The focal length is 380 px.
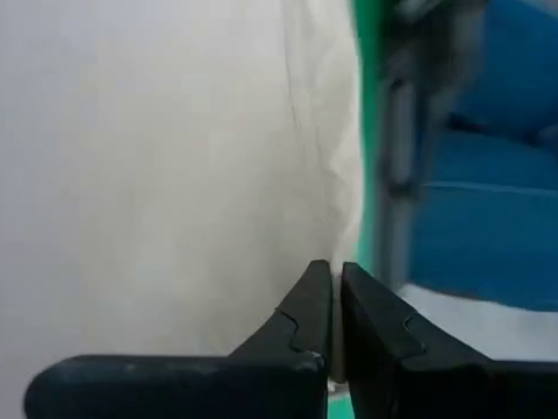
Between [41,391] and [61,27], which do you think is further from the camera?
[61,27]

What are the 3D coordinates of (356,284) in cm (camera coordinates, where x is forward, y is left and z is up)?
(8.4, -1.7, -1.7)

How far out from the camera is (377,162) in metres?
0.168

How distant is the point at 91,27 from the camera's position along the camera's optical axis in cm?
12.8

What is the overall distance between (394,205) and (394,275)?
0.031 meters

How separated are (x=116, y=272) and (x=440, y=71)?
145 millimetres

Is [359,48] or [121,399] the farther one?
[359,48]

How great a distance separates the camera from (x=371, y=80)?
6.76 inches

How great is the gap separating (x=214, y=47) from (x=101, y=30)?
0.130 feet

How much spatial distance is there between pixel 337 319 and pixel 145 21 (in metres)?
0.121

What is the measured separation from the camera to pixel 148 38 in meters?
0.136

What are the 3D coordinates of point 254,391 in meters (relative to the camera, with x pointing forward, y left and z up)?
(0.035, 0.002, -0.017)

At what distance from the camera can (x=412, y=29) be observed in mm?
167

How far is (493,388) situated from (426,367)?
0.011m

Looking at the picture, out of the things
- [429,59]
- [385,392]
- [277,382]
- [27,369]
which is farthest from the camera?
[429,59]

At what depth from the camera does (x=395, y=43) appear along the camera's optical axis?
0.174m

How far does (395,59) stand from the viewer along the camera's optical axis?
174 mm

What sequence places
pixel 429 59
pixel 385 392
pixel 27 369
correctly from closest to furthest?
1. pixel 385 392
2. pixel 27 369
3. pixel 429 59

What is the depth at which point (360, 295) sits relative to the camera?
3.09 inches

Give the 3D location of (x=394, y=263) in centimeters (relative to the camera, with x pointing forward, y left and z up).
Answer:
(15.9, -4.9, -2.3)

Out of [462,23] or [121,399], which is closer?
[121,399]

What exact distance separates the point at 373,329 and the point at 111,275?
93mm

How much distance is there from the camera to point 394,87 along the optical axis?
0.175 meters
